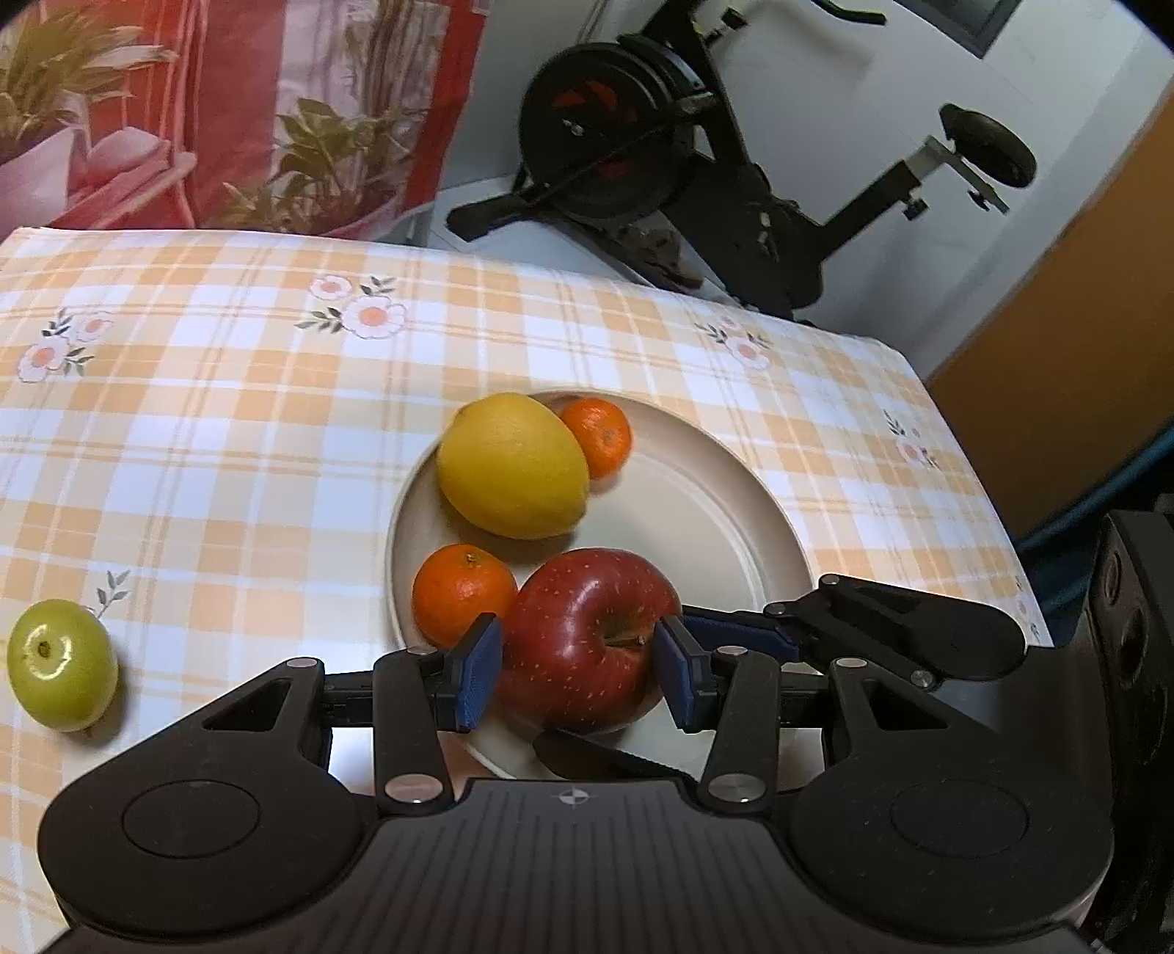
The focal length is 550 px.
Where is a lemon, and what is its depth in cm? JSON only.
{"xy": [514, 467], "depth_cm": 20.1}
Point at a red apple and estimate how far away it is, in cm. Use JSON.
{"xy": [588, 635], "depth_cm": 14.9}
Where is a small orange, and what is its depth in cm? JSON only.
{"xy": [599, 437], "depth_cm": 25.0}
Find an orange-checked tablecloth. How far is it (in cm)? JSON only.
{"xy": [221, 441], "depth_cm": 21.7}
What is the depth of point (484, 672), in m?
0.12
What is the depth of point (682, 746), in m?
0.20
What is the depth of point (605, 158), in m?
1.08
